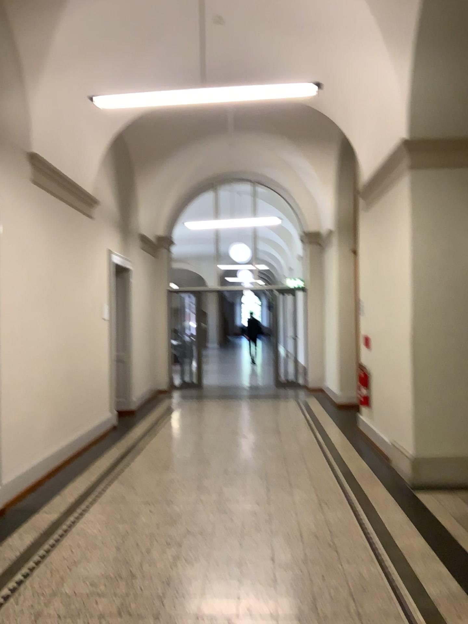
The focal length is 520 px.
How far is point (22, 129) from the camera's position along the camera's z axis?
15.3 ft

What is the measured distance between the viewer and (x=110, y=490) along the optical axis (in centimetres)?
448

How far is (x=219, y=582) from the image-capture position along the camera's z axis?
2918 millimetres

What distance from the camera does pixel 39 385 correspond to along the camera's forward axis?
4.83 meters

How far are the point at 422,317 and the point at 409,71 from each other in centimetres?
215

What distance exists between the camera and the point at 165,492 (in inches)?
175

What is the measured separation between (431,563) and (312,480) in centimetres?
169

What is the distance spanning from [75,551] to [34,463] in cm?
146

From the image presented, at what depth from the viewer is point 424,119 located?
459 centimetres

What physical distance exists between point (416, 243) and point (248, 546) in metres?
2.86

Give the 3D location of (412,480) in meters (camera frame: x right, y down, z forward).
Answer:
(1.54, 1.48, 4.55)

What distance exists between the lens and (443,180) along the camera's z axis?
4664mm

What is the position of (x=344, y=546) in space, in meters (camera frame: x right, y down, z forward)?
(0.70, 1.52, 3.38)

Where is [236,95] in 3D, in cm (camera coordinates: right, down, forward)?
(1, -140, 340)

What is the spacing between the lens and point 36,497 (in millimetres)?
4270

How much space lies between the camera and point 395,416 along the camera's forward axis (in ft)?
16.4

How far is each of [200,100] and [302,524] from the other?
3.02 metres
